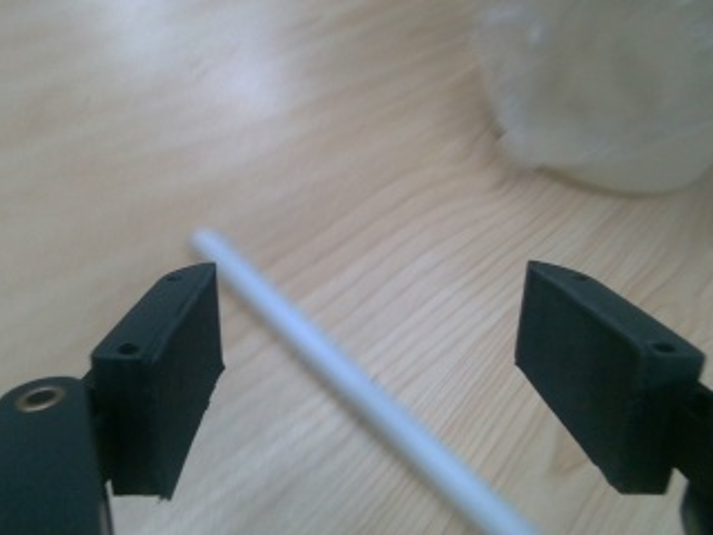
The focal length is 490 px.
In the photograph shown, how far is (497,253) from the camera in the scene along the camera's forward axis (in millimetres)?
231

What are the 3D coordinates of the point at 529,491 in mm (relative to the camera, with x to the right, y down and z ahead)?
(59, 77, 170)

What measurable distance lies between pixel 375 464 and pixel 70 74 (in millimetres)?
269

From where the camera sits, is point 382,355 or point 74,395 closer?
point 74,395

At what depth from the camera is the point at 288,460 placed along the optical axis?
164 mm

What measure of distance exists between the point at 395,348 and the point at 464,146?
135mm

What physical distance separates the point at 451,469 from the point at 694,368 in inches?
4.46

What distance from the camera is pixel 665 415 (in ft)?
0.240

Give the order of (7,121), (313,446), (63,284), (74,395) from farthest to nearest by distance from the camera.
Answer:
(7,121)
(63,284)
(313,446)
(74,395)

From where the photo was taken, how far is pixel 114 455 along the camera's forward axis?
6.8 cm

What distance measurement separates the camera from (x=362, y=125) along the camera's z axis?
0.272 m

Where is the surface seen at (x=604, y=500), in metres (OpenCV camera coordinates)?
(0.085, 0.080, 0.172)

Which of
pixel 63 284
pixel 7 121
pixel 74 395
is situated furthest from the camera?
pixel 7 121

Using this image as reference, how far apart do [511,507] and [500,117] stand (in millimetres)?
180

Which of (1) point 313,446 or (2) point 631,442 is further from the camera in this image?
(1) point 313,446

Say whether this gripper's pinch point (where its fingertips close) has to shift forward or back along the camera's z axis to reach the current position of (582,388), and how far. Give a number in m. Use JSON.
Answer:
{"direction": "back", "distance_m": 0.029}

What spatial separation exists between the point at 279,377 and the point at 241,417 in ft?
0.066

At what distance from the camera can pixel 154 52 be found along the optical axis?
0.951ft

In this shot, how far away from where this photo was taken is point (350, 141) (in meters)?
0.264

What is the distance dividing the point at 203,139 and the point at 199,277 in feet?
0.590

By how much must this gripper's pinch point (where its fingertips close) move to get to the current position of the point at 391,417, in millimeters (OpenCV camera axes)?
(11, 47, 63)

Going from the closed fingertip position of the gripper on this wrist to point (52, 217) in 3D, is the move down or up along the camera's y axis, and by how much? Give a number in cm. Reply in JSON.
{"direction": "up", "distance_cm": 3.0}

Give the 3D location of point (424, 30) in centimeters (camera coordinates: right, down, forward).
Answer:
(4.7, -16.6, 34.2)

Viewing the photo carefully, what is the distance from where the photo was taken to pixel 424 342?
198mm

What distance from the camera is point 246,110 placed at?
0.881ft

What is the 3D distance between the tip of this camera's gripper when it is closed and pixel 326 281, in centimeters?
9.6

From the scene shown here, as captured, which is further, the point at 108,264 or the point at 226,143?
the point at 226,143
